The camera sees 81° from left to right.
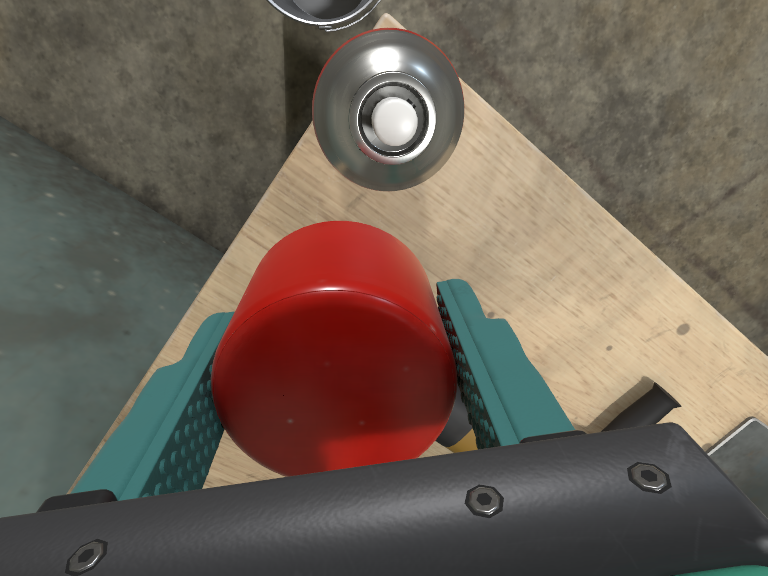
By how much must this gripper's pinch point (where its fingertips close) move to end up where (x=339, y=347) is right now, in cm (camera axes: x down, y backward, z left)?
(0.3, 4.5, -0.4)

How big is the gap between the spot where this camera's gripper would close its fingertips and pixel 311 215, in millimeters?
214

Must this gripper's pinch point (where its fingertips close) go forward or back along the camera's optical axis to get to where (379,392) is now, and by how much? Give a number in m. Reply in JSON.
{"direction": "back", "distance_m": 0.038}

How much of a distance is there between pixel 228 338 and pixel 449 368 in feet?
0.179

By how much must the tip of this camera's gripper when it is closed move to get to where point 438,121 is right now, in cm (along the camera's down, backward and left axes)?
(-7.5, -2.0, -3.5)

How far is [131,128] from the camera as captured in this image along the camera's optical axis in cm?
114.4

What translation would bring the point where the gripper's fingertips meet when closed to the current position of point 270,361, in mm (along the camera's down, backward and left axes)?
(6, 44, 13)

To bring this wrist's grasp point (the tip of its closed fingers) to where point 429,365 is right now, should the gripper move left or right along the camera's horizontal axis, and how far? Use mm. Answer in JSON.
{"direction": "right", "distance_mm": 26}

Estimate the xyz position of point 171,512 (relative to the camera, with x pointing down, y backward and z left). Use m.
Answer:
(0.030, -0.061, 0.029)

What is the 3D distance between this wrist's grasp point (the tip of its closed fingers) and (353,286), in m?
0.050

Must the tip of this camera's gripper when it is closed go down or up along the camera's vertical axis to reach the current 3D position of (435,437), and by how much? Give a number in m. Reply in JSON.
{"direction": "down", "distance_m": 0.029}

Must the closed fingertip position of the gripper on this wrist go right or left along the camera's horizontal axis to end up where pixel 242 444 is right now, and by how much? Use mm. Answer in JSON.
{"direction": "left", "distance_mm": 23}

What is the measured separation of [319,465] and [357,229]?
7.0 centimetres

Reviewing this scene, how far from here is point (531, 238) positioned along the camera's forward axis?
369mm

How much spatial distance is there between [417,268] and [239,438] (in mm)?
70

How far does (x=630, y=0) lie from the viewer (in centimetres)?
108.6

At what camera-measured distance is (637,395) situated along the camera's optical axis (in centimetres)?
44.6

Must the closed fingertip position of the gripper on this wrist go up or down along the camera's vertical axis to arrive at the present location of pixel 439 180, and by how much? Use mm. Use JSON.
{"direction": "up", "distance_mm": 94}

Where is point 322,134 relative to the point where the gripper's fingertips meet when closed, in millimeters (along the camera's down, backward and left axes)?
(-74, -30, 10)

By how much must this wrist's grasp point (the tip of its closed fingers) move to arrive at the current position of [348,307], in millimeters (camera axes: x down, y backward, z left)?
(-7, 49, -6)
